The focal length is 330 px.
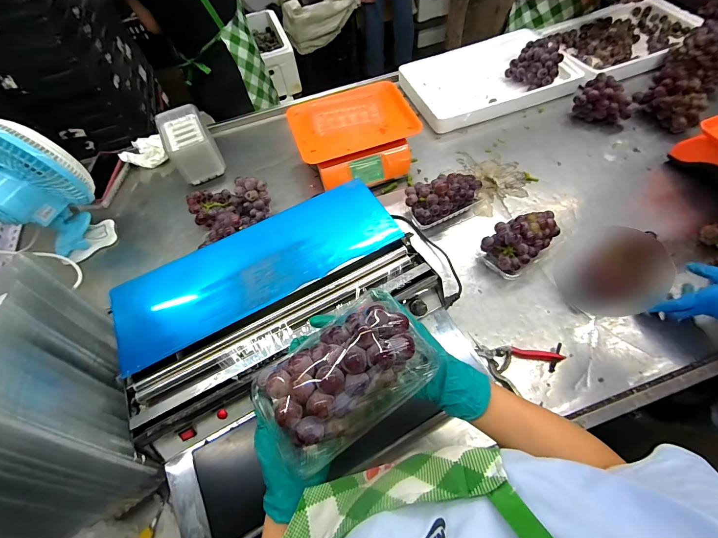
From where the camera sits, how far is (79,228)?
0.809 meters

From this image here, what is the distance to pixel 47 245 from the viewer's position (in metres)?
0.902

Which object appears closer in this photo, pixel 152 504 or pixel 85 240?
pixel 152 504

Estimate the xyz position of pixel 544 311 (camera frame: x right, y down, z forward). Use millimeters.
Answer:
(382, 87, 668)

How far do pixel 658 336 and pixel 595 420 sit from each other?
0.813ft

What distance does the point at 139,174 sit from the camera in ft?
3.352

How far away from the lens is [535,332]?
653 millimetres

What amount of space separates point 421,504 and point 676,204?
988 millimetres

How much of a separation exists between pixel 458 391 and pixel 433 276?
0.216m

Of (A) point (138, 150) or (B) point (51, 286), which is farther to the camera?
(A) point (138, 150)

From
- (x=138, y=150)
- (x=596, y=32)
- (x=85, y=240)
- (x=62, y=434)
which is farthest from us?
(x=596, y=32)

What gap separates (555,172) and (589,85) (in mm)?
354

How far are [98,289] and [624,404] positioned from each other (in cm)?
108.8

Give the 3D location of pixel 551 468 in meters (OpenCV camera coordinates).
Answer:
(0.150, 0.155, 0.251)

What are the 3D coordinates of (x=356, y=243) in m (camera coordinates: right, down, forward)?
(-0.004, -0.045, 0.570)

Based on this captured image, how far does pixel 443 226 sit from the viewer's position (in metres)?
0.800

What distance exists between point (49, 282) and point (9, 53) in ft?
2.332

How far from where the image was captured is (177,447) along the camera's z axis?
47.8cm

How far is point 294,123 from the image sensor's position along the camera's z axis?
2.772 feet

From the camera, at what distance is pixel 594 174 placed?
0.869 metres

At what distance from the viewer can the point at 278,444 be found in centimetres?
33.0

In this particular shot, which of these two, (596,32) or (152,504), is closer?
(152,504)

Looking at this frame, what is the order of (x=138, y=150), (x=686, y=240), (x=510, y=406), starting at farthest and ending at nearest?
(x=138, y=150)
(x=686, y=240)
(x=510, y=406)
